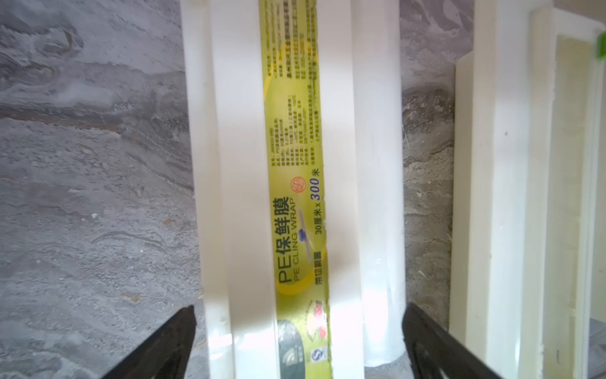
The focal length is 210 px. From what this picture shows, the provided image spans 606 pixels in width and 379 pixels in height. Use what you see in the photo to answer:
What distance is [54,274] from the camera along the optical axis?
0.512 feet

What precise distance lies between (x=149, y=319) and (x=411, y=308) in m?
0.195

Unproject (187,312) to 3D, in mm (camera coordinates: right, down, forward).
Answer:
(-46, 46, 88)

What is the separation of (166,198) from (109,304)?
88 millimetres

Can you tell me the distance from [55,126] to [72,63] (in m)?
0.044

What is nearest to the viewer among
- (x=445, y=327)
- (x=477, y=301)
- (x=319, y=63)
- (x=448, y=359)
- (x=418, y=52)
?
(x=448, y=359)

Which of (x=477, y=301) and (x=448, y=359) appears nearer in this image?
(x=448, y=359)

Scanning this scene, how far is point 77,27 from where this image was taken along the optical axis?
0.153m

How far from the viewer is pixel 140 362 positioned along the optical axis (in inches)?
2.49

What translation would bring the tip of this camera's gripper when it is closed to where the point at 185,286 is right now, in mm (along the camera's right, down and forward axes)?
(-95, 23, 84)

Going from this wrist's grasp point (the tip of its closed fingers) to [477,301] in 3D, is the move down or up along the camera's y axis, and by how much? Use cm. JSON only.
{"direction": "down", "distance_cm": 1.9}

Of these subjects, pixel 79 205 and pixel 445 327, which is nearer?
pixel 79 205

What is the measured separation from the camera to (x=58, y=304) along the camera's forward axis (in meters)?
0.157

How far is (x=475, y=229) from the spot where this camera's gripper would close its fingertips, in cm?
13.0

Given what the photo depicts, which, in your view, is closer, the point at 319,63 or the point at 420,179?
the point at 319,63

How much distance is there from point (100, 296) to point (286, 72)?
20.6cm

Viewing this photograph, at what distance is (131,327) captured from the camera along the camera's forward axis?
0.558 ft

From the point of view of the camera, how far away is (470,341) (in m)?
0.152

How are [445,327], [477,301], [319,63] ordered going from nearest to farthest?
1. [319,63]
2. [477,301]
3. [445,327]

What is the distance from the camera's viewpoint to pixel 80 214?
159 millimetres

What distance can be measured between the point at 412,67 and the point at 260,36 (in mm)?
210

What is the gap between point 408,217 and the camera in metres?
0.235

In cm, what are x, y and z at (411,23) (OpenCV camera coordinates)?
(12.0, -16.9, 22.4)

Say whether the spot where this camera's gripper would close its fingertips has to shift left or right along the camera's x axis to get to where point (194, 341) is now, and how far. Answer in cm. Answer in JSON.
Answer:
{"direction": "left", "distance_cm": 8.9}

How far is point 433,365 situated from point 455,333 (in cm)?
24.5

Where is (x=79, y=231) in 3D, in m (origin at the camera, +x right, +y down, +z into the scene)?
(-0.164, 0.026, 0.159)

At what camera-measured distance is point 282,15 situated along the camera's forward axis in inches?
3.41
